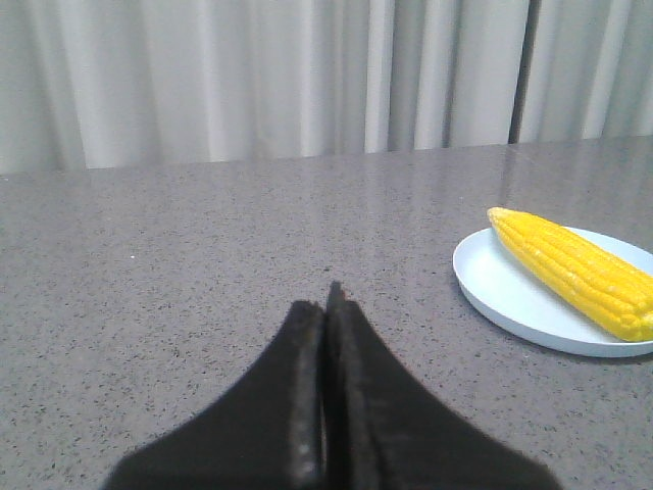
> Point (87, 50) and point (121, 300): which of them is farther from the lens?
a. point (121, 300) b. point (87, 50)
b
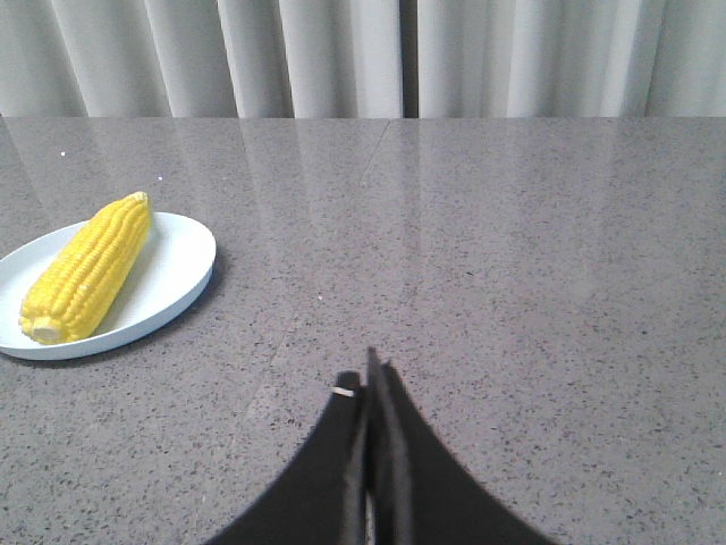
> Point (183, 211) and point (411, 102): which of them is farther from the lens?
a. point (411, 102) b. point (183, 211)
a
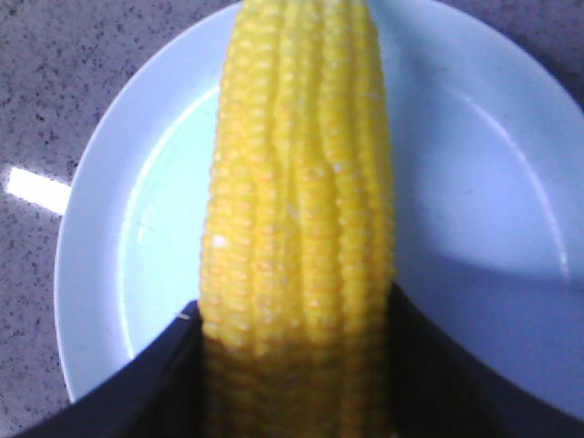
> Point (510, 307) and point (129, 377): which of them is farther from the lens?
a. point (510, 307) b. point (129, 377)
a
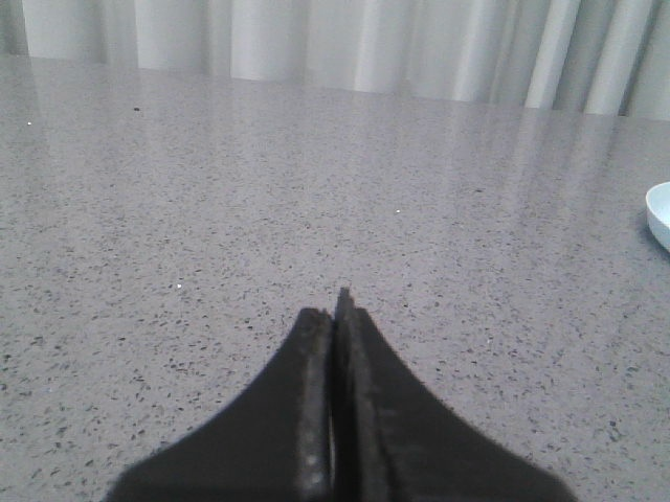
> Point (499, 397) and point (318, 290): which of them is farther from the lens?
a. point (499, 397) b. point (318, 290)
b
